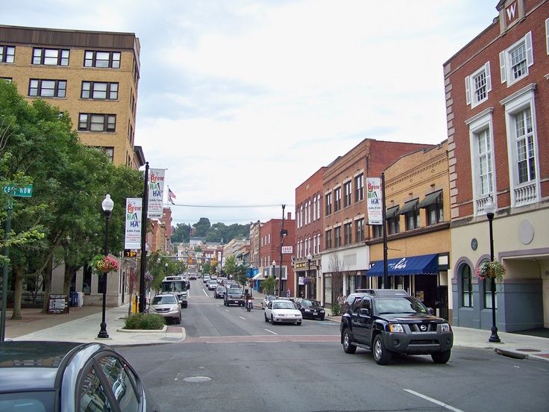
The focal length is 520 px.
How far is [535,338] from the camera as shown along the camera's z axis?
20500 mm

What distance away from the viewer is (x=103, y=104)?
156ft

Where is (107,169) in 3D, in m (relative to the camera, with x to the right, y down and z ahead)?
(-10.33, -2.24, 32.06)

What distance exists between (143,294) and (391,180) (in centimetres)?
1929

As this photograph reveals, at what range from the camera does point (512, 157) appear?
22.5 meters

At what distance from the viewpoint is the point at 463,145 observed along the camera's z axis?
26.7 meters

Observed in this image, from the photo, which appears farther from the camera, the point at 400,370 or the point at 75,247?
the point at 75,247

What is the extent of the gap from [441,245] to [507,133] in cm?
782

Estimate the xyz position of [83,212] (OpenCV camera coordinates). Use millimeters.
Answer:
(-8845, 294, 24016)

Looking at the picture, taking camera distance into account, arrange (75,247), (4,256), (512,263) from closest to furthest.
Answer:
(4,256) → (512,263) → (75,247)

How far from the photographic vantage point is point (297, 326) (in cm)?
2830

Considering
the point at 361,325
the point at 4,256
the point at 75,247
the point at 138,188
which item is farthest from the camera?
the point at 138,188

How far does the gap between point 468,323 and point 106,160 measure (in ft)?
76.2

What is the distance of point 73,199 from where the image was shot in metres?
23.6

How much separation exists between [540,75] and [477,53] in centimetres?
519

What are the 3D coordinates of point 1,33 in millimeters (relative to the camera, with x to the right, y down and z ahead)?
(-25244, -15945, 47781)

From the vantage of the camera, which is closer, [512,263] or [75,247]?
[512,263]

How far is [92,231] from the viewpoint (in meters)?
29.5

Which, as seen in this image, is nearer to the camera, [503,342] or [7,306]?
[503,342]

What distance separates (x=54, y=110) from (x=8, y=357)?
967 inches

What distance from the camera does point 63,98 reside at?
4722 cm

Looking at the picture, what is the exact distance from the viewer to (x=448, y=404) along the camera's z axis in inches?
342

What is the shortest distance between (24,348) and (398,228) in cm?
3334
